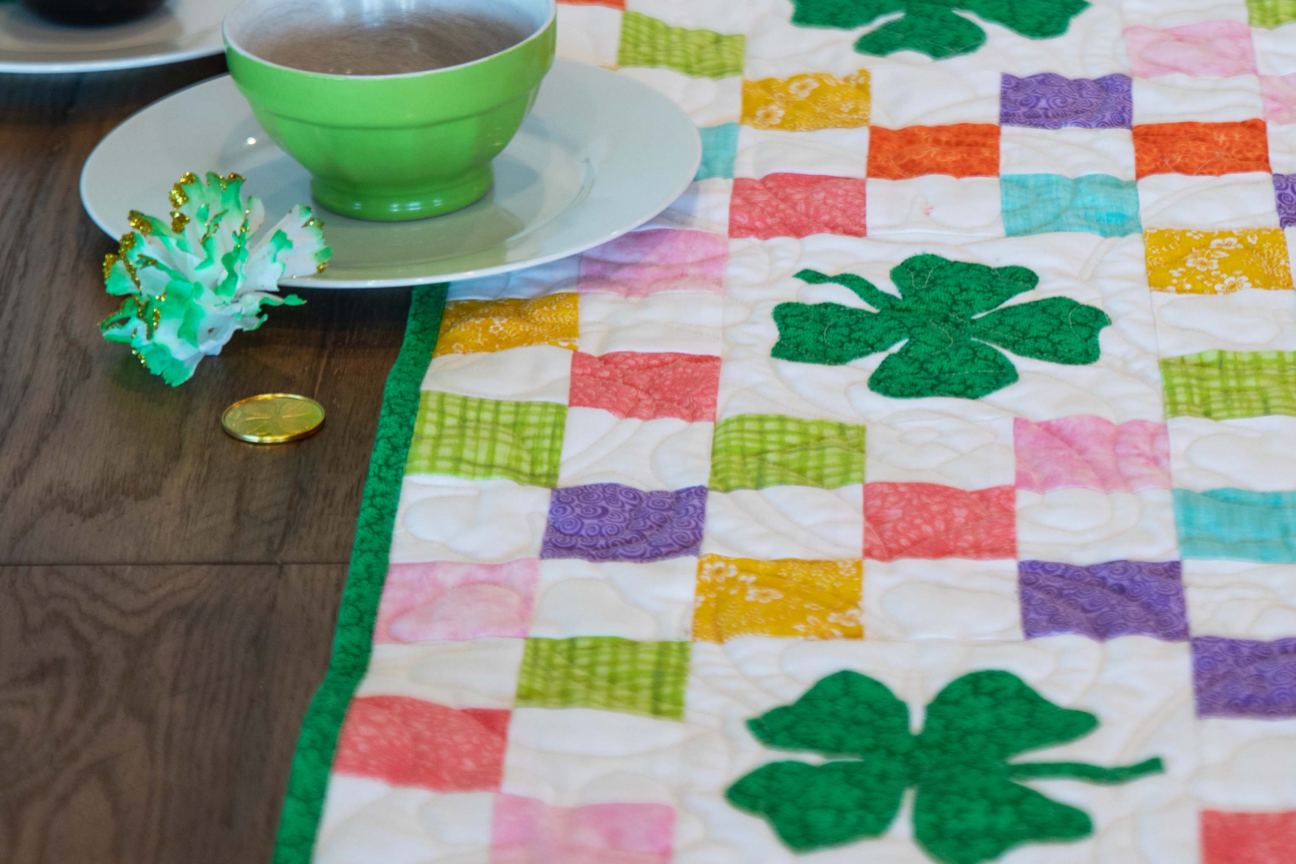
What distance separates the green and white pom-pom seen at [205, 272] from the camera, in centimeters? Depth: 110.4 cm.
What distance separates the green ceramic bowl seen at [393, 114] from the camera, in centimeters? Depth: 113.1 cm.
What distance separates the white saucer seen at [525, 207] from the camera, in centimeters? Depth: 118.1 cm.
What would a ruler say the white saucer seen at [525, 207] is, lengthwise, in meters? I make the white saucer seen at [525, 207] about 0.216 m.
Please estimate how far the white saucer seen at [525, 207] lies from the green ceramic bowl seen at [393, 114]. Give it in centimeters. Straight line: 6.9 cm.
